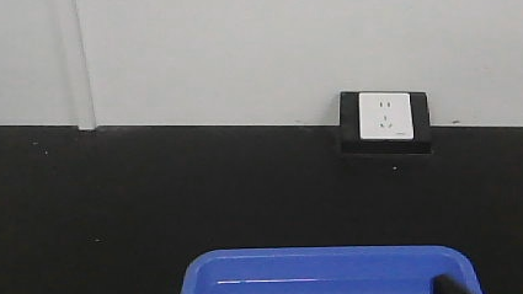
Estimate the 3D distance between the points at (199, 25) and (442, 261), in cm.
52.7
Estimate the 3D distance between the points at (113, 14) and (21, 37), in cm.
16.7
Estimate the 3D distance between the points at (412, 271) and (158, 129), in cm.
53.0
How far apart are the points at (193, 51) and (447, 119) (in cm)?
44.7
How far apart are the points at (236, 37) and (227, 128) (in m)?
0.167
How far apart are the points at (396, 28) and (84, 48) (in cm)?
51.6
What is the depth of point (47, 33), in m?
0.997
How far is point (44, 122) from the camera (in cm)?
106.8
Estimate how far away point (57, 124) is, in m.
1.064
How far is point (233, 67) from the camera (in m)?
1.014
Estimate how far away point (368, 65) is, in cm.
101.6
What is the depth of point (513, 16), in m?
0.980
